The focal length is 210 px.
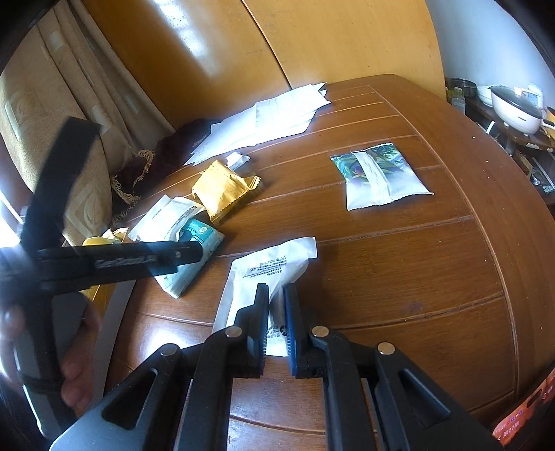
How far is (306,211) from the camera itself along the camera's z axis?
0.597ft

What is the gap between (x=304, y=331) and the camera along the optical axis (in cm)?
7.9

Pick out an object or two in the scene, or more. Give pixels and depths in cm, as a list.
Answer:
- flat white printed pouch [266,273]: 13.8 cm

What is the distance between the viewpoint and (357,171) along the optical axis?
16.0cm

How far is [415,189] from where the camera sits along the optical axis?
133 mm

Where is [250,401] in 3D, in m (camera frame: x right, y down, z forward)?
(-0.016, 0.102, 0.099)

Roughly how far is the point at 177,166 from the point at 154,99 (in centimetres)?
30.8

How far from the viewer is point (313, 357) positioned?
0.068m

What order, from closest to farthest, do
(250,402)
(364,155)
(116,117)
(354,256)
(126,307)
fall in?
(250,402) < (354,256) < (364,155) < (126,307) < (116,117)

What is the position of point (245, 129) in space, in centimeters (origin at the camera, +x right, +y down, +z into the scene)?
(-6.3, -20.7, 38.7)

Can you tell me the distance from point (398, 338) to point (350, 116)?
0.973 feet

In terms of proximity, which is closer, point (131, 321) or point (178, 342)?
point (178, 342)

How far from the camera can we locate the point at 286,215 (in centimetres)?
18.8

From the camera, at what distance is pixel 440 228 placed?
4.64 inches

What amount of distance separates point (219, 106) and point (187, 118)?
4.68 inches

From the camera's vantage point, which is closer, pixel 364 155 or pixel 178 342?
pixel 178 342

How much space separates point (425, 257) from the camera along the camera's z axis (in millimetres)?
112
